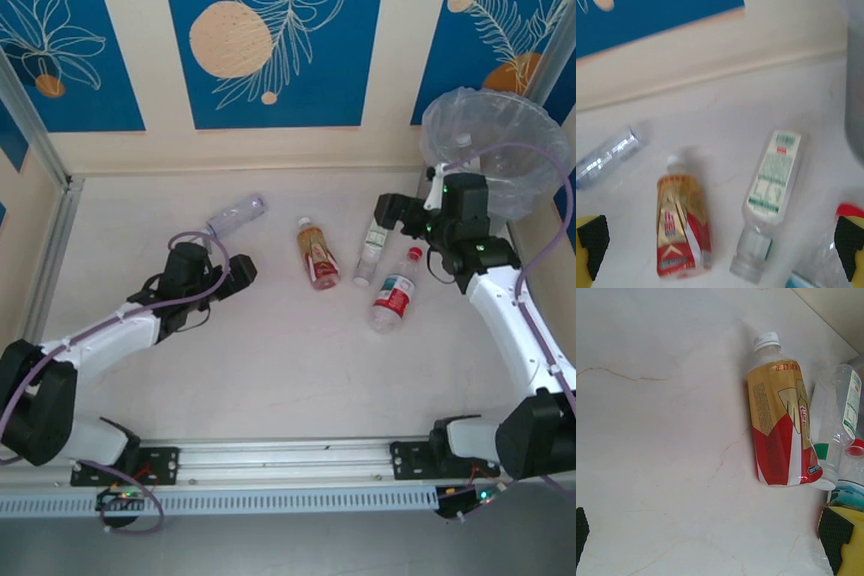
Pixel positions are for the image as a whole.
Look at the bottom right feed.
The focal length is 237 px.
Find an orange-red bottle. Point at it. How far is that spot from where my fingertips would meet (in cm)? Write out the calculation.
Where the fingertips would meet: at (701, 519), depth: about 9.4 cm
Orange-red bottle: at (779, 425), depth: about 25.5 cm
Ahead = object depth - fingertip depth = 25.5 - 9.4 = 16.1 cm
Right of the fingertips: about 8.7 cm
Down from the fingertips: about -4.1 cm
Total distance = sqrt(ahead^2 + right^2 + down^2) = sqrt(16.1^2 + 8.7^2 + (-4.1)^2) = 18.8 cm
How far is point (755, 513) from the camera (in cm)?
27.6
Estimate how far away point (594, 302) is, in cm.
20.3
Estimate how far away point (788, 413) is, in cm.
25.2
